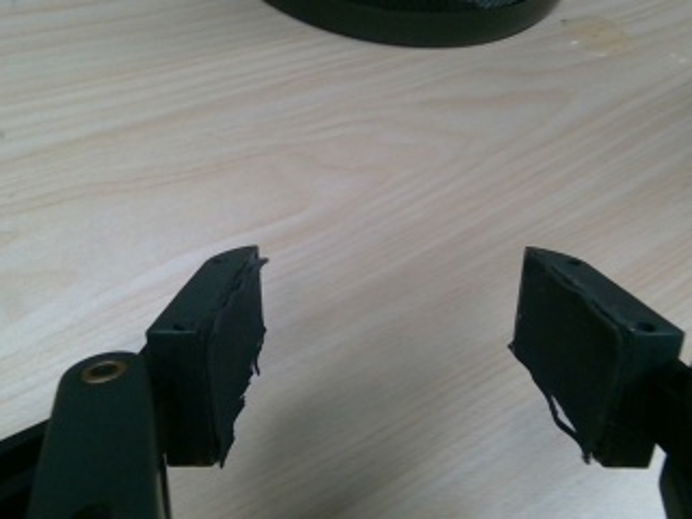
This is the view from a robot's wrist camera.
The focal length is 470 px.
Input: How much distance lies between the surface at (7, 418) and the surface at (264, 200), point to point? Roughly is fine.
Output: approx 92 mm
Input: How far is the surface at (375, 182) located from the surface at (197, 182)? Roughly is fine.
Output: ~61 mm
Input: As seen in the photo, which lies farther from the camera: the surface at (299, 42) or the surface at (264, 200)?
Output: The more distant is the surface at (299, 42).
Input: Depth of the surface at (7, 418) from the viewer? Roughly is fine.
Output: Roughly 118 mm from the viewpoint.
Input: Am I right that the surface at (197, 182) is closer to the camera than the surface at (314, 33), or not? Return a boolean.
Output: true
